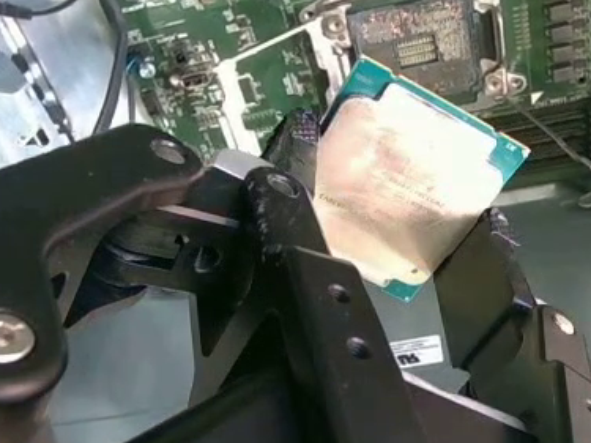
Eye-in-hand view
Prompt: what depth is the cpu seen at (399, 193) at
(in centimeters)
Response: 14.2 centimeters

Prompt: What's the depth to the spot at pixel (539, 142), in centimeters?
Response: 32.4 centimeters

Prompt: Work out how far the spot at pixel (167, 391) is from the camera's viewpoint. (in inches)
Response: 11.4 inches

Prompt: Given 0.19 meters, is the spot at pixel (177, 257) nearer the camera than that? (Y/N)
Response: Y

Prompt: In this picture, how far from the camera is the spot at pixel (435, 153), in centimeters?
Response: 13.6 centimeters

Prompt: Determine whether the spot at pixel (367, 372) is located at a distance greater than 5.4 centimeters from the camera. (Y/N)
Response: Y

